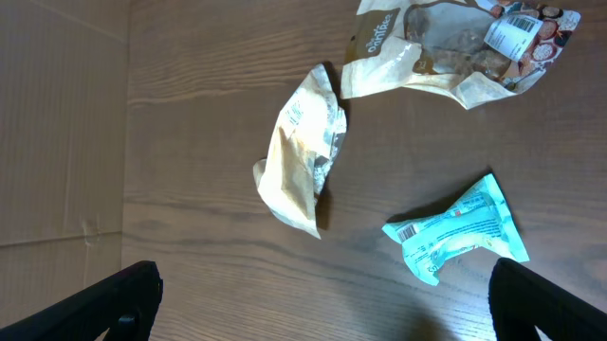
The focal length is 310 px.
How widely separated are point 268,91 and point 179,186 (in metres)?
0.24

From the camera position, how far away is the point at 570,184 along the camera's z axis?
0.30m

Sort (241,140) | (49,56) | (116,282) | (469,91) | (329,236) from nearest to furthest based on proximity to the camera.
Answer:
(116,282), (469,91), (329,236), (241,140), (49,56)

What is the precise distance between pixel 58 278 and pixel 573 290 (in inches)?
29.05

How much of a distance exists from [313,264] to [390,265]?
0.10 meters

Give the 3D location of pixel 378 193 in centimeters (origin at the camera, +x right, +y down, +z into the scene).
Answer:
(9.0, 2.8, 38.1)

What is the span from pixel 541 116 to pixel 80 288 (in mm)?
755

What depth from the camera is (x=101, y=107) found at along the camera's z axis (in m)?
0.58

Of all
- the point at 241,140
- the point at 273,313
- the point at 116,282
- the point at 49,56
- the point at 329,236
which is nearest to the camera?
the point at 116,282

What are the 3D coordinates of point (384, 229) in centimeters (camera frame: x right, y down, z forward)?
(9.2, 6.9, 36.1)

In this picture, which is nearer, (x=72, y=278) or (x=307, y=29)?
(x=307, y=29)

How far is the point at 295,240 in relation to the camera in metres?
0.43

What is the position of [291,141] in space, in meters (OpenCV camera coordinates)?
(-0.018, -0.037, 0.391)

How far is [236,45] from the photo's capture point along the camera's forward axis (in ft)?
1.62

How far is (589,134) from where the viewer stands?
291 millimetres

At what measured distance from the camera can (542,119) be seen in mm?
308

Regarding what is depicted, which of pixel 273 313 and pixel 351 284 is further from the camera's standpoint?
pixel 273 313

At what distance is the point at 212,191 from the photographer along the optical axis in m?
0.51

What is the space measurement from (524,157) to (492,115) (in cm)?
5.4

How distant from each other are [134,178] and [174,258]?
18.3cm

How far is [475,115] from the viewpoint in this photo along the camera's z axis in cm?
33.5

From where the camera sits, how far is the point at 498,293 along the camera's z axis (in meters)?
0.09

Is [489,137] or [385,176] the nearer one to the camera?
[489,137]
